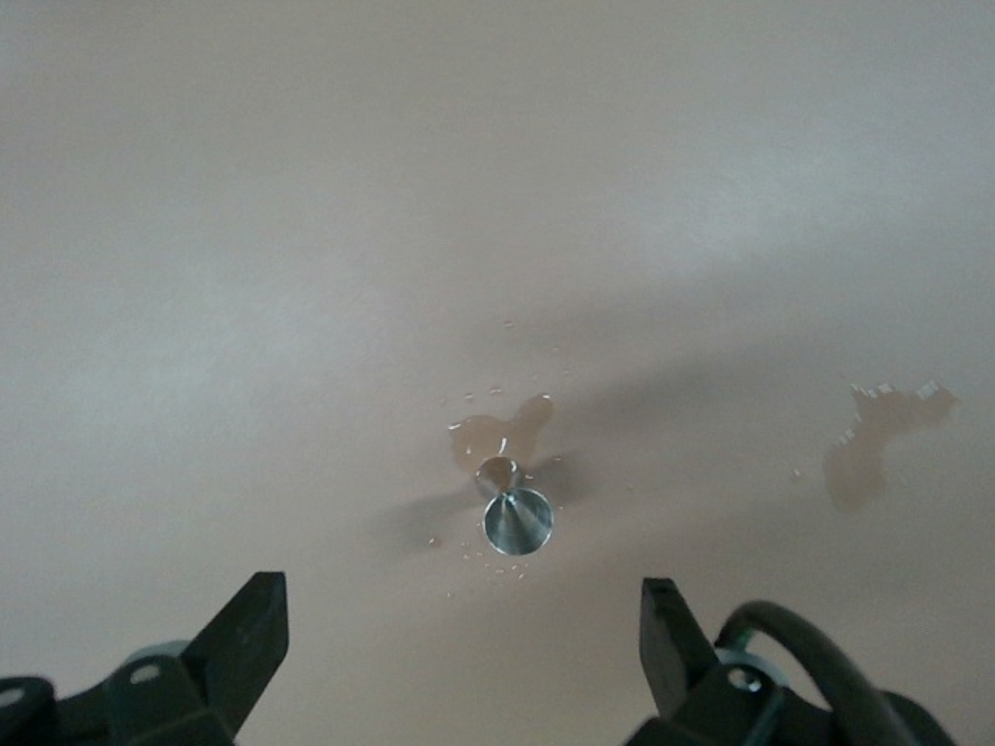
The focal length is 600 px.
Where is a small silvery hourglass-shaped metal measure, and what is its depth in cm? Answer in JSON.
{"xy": [520, 527], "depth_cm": 41.9}
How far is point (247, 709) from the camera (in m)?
0.13
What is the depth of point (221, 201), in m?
0.49
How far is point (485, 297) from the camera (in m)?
0.52
